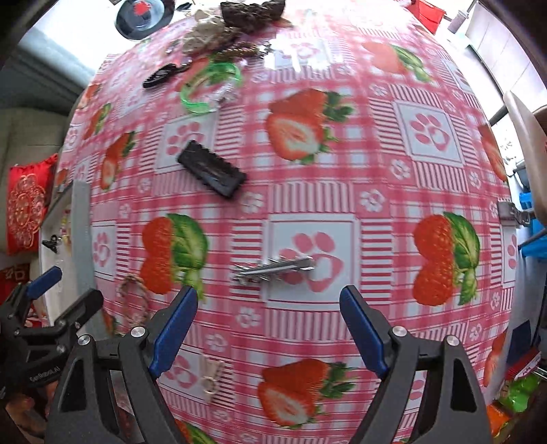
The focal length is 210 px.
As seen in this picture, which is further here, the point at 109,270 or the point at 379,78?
the point at 109,270

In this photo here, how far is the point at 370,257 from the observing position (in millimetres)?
146

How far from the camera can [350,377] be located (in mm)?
136

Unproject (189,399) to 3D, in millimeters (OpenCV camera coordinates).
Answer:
(-86, 183, 164)

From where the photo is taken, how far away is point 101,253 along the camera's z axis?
0.691 feet

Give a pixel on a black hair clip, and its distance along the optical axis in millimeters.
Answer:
(160, 77), 221 millimeters

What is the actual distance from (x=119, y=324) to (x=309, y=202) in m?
0.257

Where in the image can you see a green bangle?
(210, 87)

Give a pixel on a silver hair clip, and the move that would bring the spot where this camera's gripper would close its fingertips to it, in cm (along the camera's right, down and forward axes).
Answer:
(273, 269), offset (0.3, -0.9, 2.6)

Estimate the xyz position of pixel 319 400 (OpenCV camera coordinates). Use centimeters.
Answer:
(4.5, 14.7, 13.8)

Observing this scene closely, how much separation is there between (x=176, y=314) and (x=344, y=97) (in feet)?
0.722

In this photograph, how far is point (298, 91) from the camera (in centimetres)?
17.7

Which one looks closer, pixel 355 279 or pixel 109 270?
pixel 355 279

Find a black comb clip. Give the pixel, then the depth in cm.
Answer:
[212, 168], 17.8 cm

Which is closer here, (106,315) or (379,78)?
(379,78)

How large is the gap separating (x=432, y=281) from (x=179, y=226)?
9.03 inches

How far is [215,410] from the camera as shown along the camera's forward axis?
15.6 cm

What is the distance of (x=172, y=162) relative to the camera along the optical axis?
19.8cm

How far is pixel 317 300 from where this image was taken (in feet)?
0.496

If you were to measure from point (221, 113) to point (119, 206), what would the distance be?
0.162m

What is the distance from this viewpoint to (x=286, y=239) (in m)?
0.162
